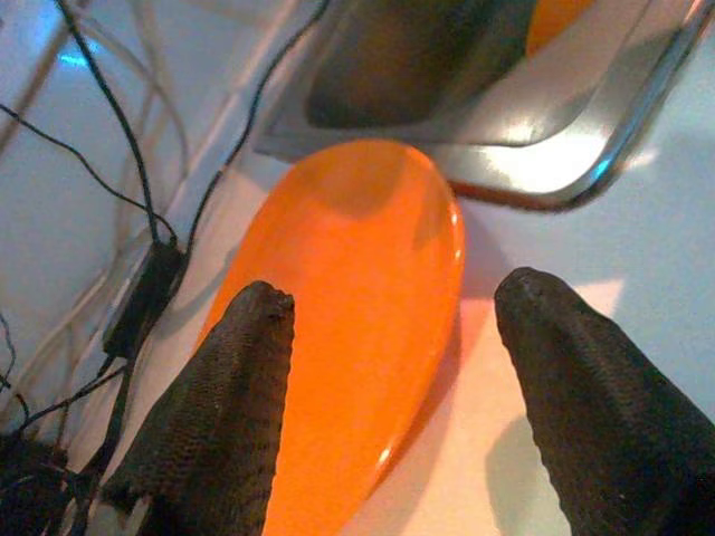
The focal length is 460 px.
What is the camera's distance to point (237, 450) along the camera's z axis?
6.8 centimetres

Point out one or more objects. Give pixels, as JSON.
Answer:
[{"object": "flat orange oval plate", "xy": [336, 324]}]

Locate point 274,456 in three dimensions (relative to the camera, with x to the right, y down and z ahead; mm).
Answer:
(-16, 35, 85)

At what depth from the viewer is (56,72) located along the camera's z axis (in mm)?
431

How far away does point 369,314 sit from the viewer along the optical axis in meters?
0.203

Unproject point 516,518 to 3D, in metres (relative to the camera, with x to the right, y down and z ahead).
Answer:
(0.041, 0.065, 0.119)

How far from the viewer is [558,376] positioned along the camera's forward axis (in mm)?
76

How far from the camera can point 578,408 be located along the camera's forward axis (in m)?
0.070

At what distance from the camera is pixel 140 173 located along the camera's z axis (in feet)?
1.485

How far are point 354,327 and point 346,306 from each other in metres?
0.016

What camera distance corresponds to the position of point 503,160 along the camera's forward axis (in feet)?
0.584

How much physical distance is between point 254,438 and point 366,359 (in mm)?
118

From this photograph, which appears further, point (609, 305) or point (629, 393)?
point (609, 305)

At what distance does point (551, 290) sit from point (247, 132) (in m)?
0.501

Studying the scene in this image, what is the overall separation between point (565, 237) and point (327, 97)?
1.185 feet

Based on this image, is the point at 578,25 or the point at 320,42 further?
the point at 320,42

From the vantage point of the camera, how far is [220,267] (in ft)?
1.325

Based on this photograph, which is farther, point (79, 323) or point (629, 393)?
point (79, 323)
